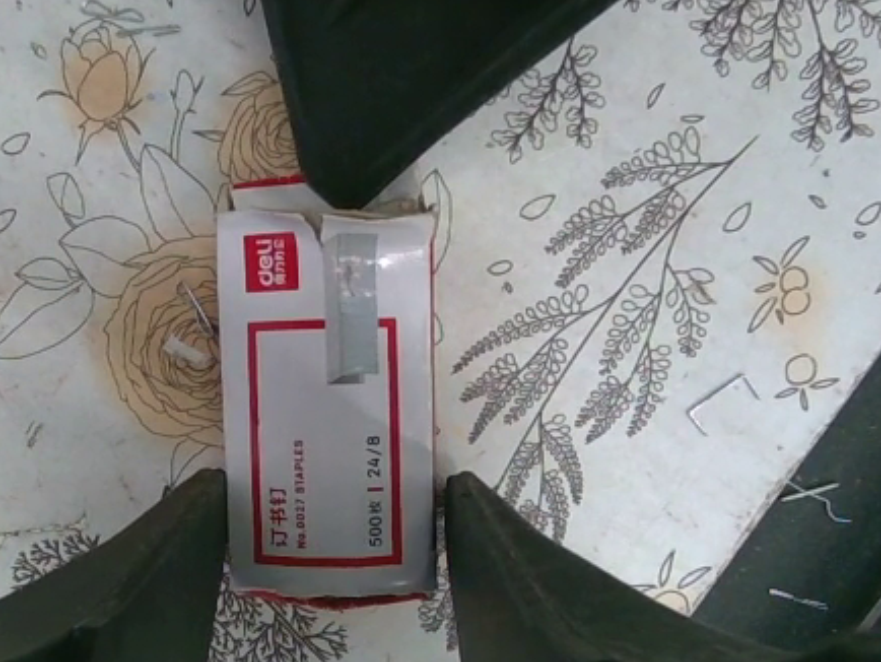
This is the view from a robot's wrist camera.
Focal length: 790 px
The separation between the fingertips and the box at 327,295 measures 3.7 cm.
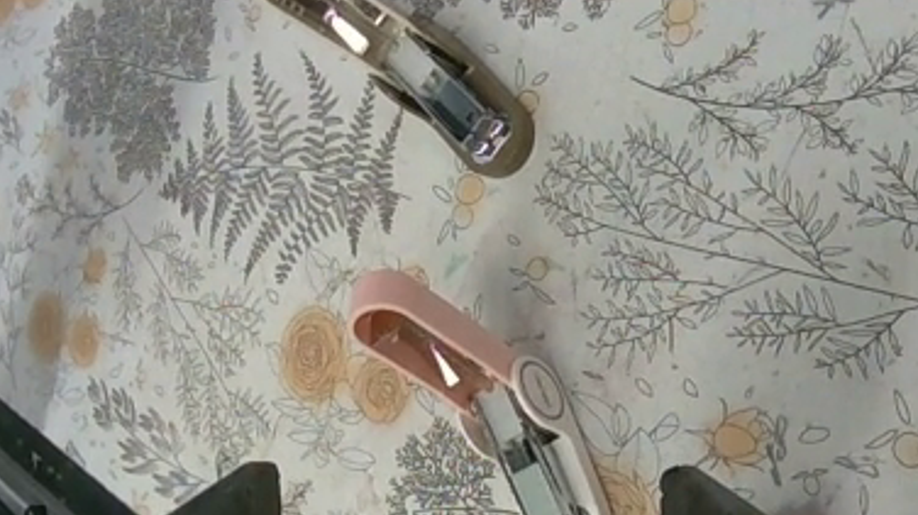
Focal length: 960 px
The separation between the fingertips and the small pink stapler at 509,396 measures 15.5 cm.
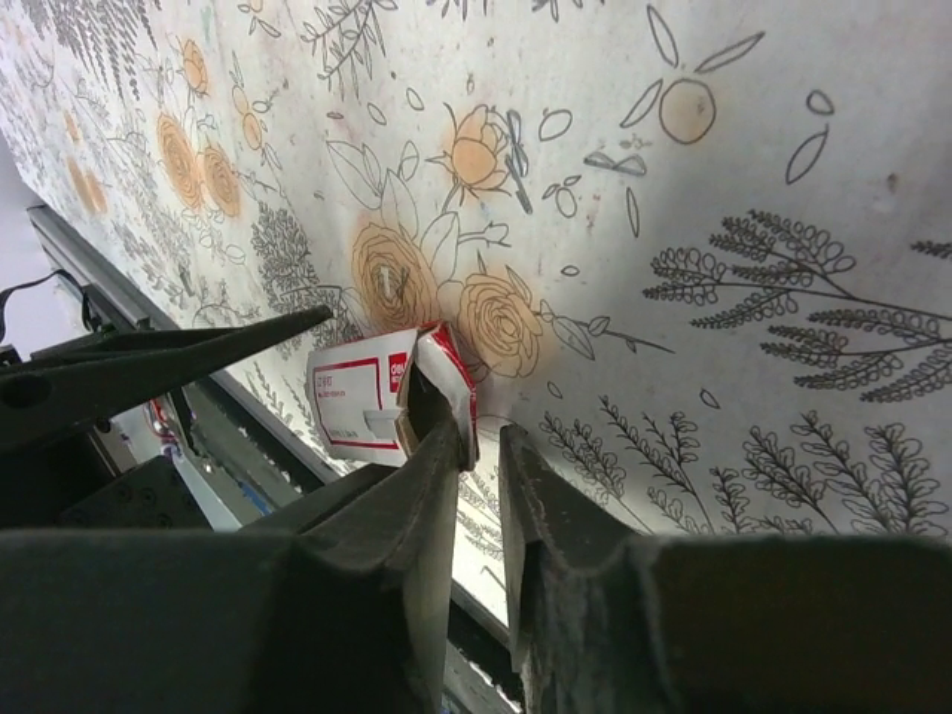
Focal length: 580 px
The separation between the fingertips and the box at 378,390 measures 3.3 cm.
